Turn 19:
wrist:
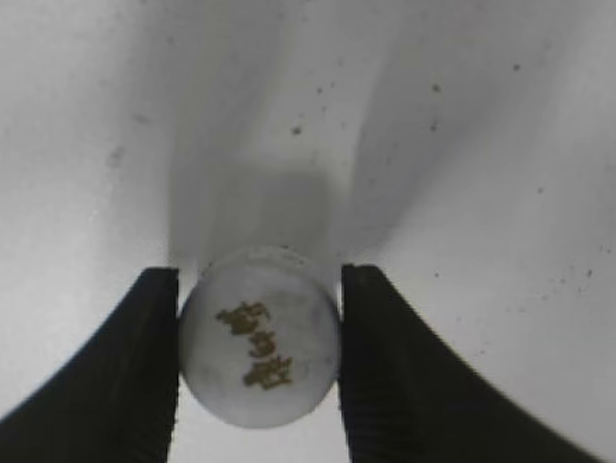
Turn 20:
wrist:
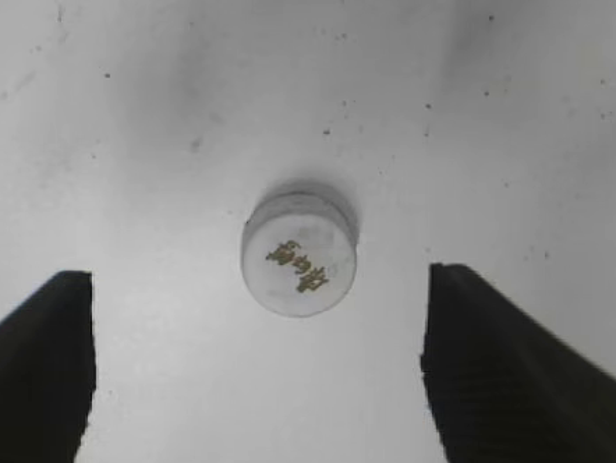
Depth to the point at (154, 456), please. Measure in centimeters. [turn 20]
20
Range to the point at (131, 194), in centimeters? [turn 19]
12
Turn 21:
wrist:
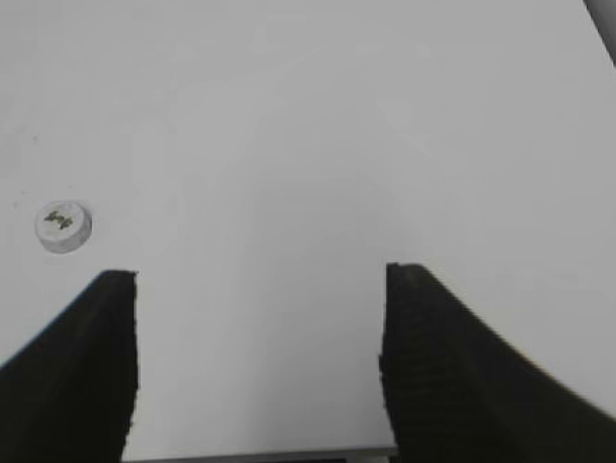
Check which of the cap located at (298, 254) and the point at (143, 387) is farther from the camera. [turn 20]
point at (143, 387)
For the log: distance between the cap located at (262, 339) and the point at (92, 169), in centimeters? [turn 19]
4
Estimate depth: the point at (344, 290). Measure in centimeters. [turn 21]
39
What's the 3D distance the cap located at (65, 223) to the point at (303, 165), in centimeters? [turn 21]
15
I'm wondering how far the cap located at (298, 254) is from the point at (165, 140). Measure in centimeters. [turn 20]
4
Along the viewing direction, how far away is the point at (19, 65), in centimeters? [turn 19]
11
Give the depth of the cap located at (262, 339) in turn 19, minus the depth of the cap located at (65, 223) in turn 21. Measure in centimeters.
-27
